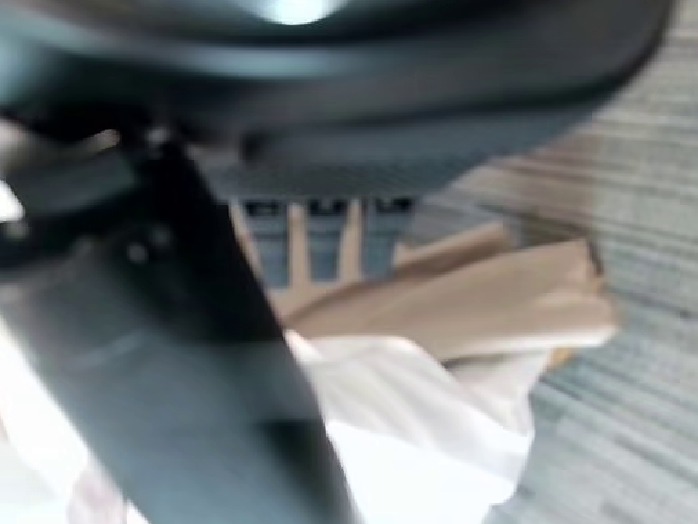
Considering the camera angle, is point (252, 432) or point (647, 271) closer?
point (252, 432)

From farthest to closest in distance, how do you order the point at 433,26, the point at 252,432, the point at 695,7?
the point at 695,7 > the point at 252,432 > the point at 433,26

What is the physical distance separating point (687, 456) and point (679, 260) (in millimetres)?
240

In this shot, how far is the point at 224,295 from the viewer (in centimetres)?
7.0

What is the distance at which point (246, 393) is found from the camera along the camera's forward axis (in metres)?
0.071

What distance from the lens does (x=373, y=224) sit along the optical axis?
13.2 centimetres

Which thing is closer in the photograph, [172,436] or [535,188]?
[172,436]

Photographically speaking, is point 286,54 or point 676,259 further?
point 676,259

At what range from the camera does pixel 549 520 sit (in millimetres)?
637

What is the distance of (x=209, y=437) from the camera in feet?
0.226

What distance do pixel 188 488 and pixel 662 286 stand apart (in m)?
0.574

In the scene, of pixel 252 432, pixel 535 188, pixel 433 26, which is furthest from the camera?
pixel 535 188

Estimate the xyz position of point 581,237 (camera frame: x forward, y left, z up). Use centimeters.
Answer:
(54.3, -28.8, 3.0)

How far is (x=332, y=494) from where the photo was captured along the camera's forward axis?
8.7 centimetres

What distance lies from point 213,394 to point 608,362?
23.97 inches

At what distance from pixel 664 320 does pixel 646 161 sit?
18.3cm

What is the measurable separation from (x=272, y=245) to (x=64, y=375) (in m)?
0.076

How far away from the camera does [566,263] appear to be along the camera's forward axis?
0.500 m

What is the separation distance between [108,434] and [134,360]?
15 millimetres

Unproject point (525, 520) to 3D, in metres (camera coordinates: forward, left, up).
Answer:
(0.663, -0.282, -0.414)

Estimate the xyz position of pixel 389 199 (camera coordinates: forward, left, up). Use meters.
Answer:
(0.116, -0.011, 0.017)

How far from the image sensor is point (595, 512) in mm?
592

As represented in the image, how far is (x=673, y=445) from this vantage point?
0.519 meters
